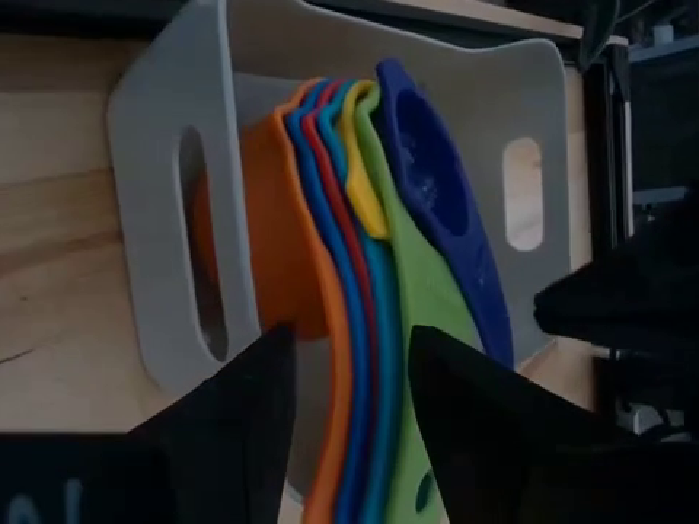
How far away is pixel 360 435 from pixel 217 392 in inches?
2.32

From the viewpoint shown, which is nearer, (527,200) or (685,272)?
(685,272)

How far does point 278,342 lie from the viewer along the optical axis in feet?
0.296

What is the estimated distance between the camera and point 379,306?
0.124 metres

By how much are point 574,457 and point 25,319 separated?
0.479 feet

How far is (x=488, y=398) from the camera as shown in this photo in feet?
0.230

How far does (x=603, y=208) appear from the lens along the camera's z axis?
0.543 metres

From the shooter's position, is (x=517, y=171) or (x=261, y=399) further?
(x=517, y=171)

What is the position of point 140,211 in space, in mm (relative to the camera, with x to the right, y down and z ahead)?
(-67, -16, 147)

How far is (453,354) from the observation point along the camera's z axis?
86mm

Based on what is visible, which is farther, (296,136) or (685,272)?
(685,272)

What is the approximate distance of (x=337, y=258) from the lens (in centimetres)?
12.4

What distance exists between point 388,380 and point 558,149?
0.218 meters

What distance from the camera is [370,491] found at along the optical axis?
4.56 inches

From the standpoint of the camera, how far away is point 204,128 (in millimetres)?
122

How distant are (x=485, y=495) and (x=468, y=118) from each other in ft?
0.838

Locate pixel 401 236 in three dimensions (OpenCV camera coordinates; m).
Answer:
(0.014, -0.007, 0.129)
